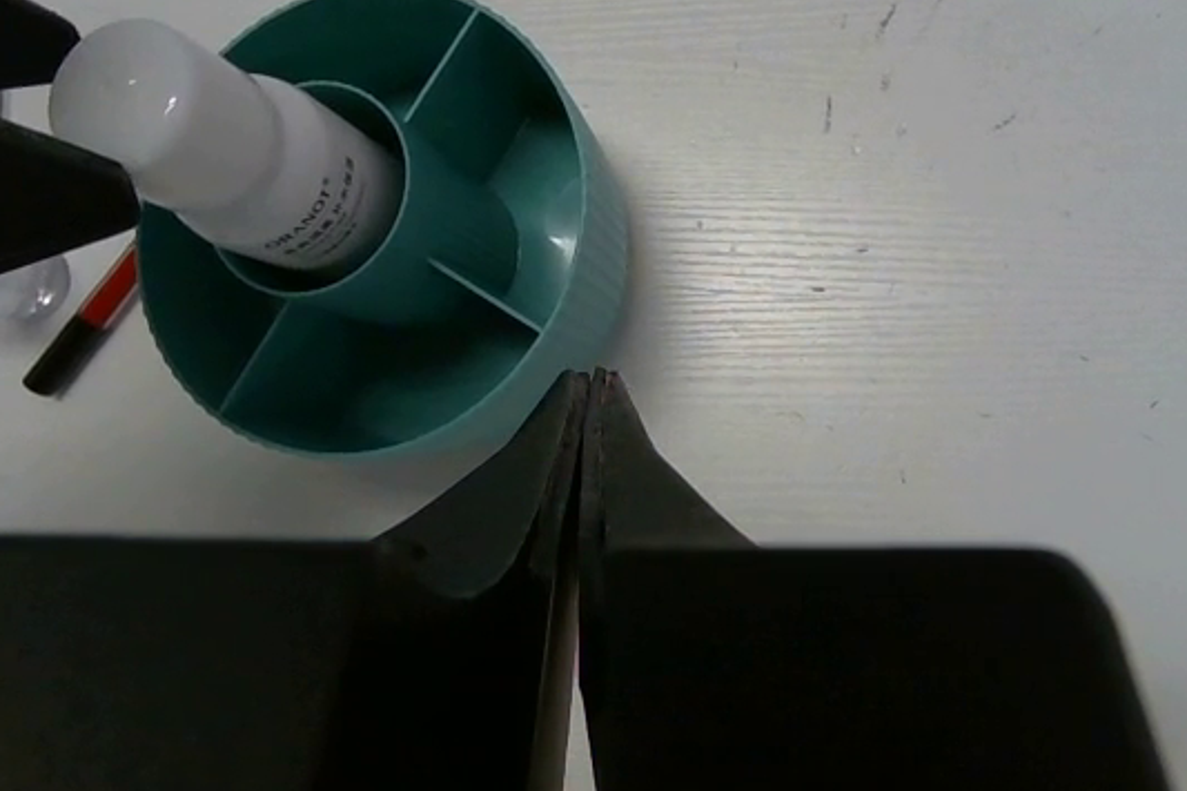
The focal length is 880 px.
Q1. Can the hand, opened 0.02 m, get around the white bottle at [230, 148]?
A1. No.

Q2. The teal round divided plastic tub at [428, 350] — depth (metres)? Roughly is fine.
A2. 0.31 m.

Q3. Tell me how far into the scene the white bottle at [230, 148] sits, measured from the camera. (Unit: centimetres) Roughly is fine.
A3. 19 cm.

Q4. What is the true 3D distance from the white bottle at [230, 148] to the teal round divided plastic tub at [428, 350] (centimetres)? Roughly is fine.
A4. 13 cm.

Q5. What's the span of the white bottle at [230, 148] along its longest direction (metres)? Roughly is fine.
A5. 0.08 m.

